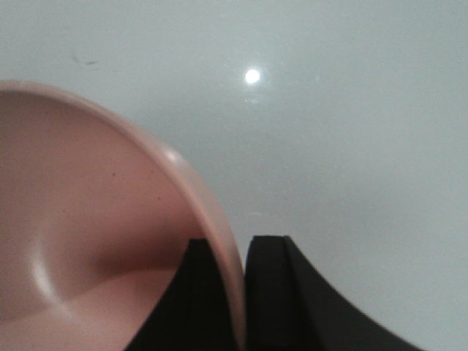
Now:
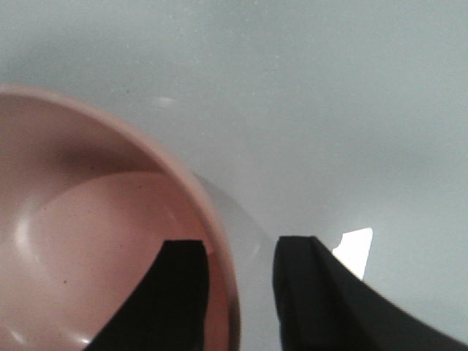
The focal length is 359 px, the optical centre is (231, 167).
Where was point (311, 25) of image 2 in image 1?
[404, 162]
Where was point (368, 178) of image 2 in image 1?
[454, 261]
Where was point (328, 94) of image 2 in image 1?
[419, 204]
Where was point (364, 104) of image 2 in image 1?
[444, 211]
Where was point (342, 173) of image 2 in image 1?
[434, 257]
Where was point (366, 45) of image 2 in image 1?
[441, 175]
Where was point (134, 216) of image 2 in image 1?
hidden
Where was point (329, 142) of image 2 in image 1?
[423, 235]
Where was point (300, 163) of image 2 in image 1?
[403, 248]
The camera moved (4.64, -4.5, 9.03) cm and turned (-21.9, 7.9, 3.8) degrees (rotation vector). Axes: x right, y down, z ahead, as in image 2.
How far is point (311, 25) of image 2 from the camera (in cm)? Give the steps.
Match in image 1: (404, 162)
Lens distortion: small
Corrected for the turn = (404, 162) rotated by (21.9, -7.9, -3.8) degrees = (353, 11)
Parallax in x = 353 - 311 = 42 px
Pixels from centre = 353 - 231 = 122 px
Depth = (focal length × move right - pixels from centre × move ahead) / parallax = (359 × 4.64 - 122 × 9.03) / 42 = (1665.76 - 1101.66) / 42 = 564.1 / 42 = 13.4 cm
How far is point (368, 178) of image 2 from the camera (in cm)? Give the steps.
Match in image 1: (454, 261)
Lens distortion: small
Corrected for the turn = (454, 261) rotated by (21.9, -7.9, -3.8) degrees = (388, 108)
Parallax in y = 108 - 178 = -70 px
Pixels from centre = 108 - 167 = -59 px
Depth = (focal length × move down - pixels from centre × move ahead) / parallax = (359 × (-4.5) - (-59) × 9.03) / (-70) = (-1615.5 - (-532.77)) / (-70) = -1082.73 / (-70) = 15.5 cm
